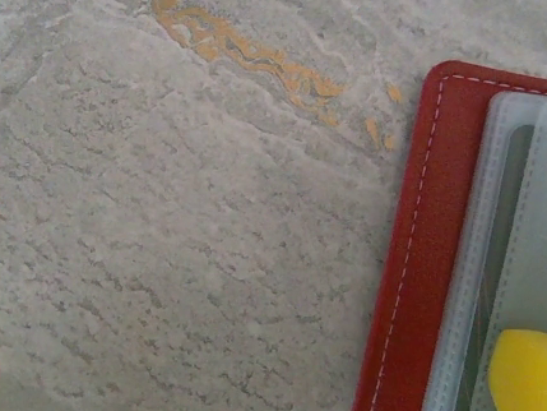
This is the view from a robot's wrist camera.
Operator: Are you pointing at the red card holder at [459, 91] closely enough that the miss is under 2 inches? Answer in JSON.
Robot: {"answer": false}
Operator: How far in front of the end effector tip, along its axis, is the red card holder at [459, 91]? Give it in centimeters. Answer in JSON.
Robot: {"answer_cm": 3.3}
